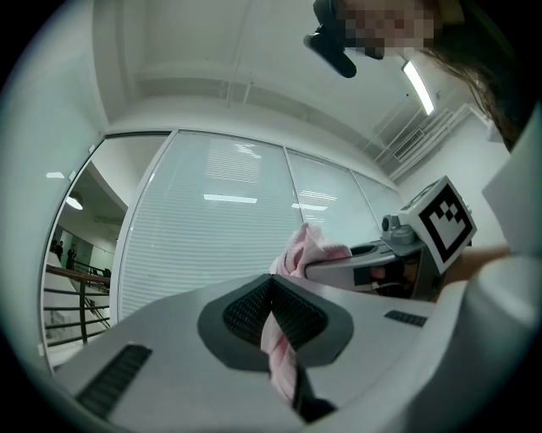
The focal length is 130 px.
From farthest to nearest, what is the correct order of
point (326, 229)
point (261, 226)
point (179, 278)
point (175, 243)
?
point (326, 229)
point (261, 226)
point (175, 243)
point (179, 278)

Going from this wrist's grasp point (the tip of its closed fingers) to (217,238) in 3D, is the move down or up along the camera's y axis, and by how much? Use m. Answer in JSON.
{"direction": "down", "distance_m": 0.075}

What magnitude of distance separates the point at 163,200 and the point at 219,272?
0.537 meters

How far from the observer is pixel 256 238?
28.33 inches

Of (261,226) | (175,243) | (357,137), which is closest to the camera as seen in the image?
(175,243)

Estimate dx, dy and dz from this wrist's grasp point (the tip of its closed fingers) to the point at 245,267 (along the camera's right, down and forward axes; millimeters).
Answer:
(-144, 220, 513)

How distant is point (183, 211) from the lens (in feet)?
2.103

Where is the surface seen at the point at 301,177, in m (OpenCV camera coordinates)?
(0.271, -0.347, 1.131)

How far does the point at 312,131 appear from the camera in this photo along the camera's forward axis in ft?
6.123

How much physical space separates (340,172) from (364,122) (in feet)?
5.496

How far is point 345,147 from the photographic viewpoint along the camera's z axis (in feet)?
6.899

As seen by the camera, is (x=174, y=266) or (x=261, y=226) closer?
(x=174, y=266)

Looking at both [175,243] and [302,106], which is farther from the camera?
[302,106]

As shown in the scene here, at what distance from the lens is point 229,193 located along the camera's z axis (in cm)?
79.6

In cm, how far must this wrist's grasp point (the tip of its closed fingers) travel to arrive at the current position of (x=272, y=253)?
62.1

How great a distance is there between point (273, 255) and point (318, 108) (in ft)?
8.115

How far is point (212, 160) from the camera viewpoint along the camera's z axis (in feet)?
2.878

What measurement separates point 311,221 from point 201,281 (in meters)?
0.787

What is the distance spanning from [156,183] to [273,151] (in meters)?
1.012

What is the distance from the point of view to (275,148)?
1.220 metres

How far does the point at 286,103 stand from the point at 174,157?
197.0cm

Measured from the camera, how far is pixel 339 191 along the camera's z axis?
49.61 inches

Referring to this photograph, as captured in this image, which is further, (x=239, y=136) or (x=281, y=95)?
(x=281, y=95)

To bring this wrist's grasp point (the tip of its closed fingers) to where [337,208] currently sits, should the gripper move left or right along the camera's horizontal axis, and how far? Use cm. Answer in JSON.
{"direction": "right", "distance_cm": 60.3}

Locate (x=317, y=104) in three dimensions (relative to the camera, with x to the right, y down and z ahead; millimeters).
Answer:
(771, -1876, 1695)

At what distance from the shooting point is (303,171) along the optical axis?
119.3 cm

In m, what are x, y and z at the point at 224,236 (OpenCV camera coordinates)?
(-0.253, 0.117, 0.664)
